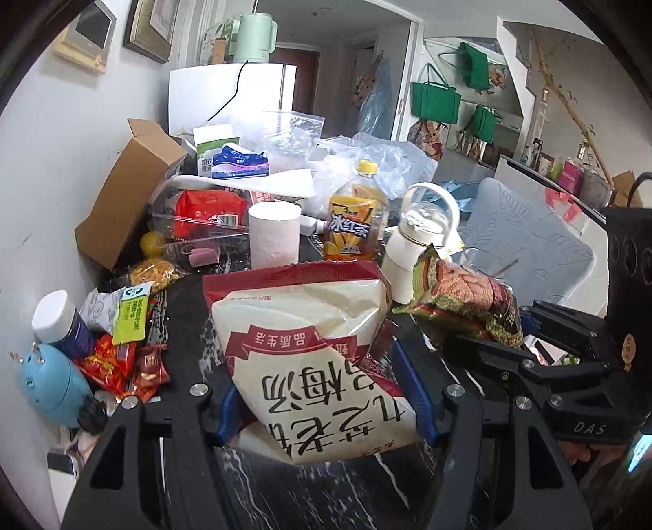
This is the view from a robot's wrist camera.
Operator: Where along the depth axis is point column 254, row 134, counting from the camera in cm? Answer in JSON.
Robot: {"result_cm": 59.0}
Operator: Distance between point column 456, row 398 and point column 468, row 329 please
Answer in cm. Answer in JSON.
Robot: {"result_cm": 5.2}
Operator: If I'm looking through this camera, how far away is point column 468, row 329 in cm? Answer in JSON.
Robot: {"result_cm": 11.1}
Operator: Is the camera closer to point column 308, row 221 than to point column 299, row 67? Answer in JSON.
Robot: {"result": true}
